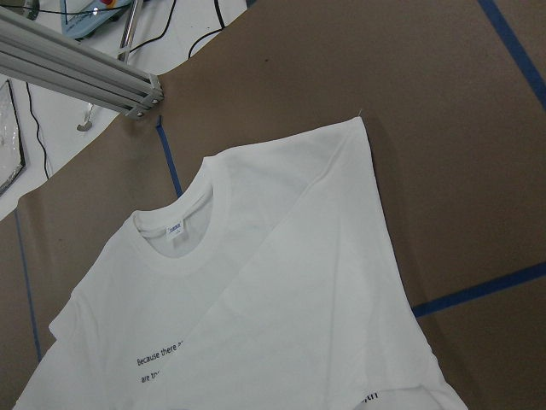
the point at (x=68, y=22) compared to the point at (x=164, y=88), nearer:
The point at (x=164, y=88).
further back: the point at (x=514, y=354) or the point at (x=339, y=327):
The point at (x=339, y=327).
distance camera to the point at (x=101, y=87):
494 mm.
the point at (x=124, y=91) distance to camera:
515 mm.
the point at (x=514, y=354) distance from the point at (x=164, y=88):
513 mm.
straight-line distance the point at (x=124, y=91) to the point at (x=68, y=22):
480 mm.
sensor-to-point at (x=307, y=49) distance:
448 mm.
